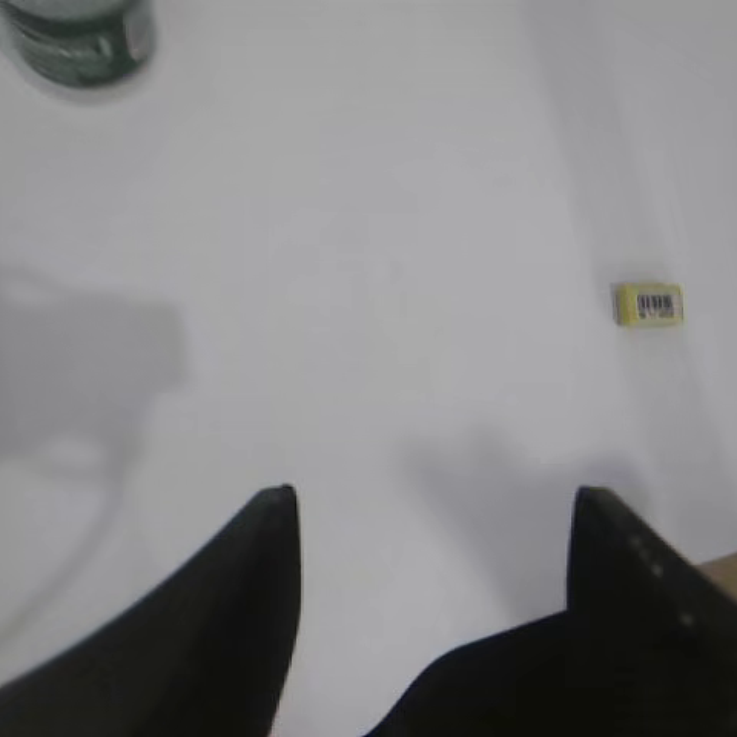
Could you work out how far sideways the hand has to go to line up with the bottle?
Options: left: 13.2 centimetres | right: 13.2 centimetres
Answer: left: 13.2 centimetres
vertical distance from gripper axis to the bottle (tool frame)?
Options: up: 7.5 centimetres | down: 7.5 centimetres
Answer: up: 7.5 centimetres
